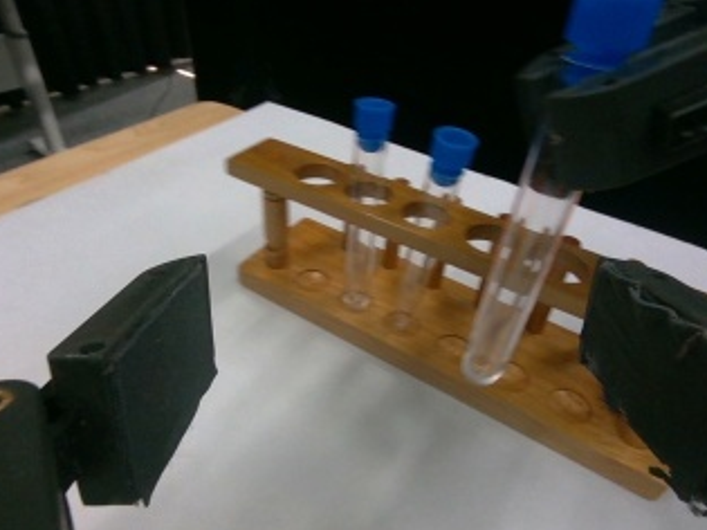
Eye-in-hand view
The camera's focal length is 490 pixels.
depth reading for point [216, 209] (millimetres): 363
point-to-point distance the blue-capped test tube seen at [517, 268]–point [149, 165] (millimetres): 363
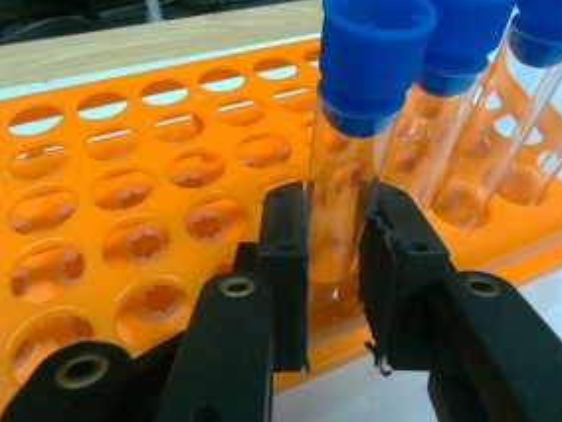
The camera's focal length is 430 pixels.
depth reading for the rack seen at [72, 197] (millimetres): 131
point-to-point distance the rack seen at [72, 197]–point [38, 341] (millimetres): 44
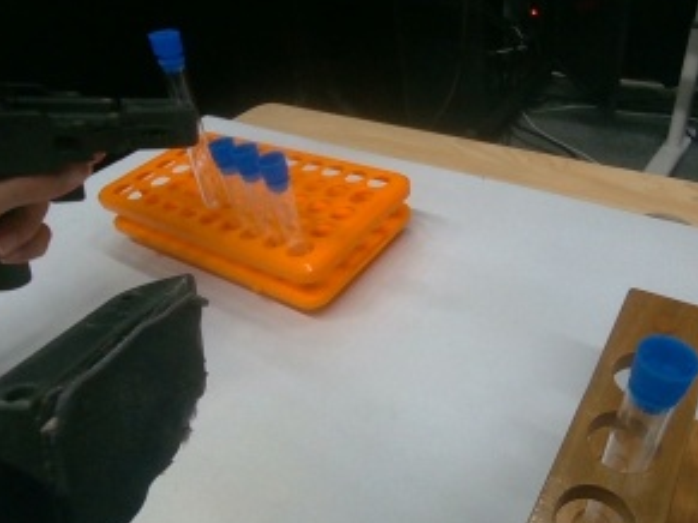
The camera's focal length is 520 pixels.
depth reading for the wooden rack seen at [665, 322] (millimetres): 192
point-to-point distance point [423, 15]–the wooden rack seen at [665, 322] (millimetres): 1506
